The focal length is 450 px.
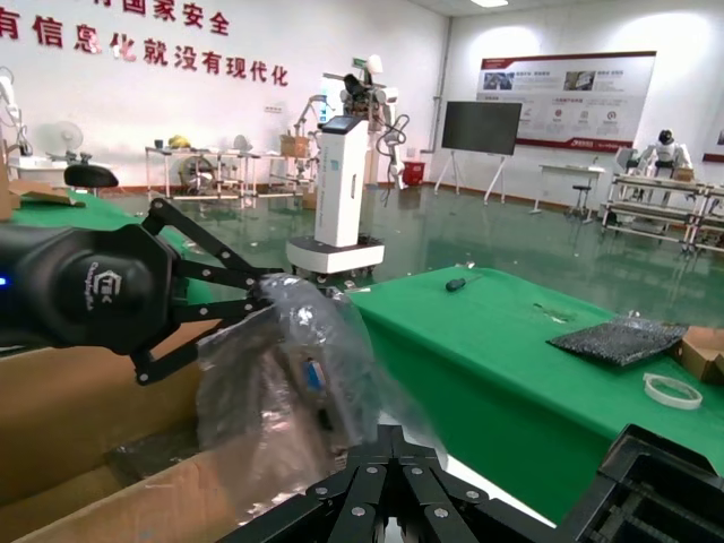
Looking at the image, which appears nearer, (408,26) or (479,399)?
(479,399)

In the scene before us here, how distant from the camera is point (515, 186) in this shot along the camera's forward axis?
695.5 cm

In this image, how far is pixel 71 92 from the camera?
4.619 m

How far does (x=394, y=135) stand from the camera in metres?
3.268

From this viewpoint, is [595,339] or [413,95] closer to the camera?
[595,339]

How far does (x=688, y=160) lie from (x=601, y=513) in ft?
21.911

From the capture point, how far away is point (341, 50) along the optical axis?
20.477 ft

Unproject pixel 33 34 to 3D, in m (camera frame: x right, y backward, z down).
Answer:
(-3.263, -4.325, -2.368)

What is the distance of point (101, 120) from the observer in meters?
4.835

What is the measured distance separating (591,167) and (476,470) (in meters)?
6.447

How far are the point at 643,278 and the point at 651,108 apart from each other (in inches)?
119.39

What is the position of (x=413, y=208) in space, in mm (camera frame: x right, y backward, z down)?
(686, -6215, -921)

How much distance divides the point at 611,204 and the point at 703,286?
7.222 ft

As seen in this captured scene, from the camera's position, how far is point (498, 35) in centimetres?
674.8

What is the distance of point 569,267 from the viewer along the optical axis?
4.332m

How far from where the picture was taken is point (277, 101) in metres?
5.909

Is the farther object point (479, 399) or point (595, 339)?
point (595, 339)

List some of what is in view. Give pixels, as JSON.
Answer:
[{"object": "packaging", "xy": [284, 375]}]
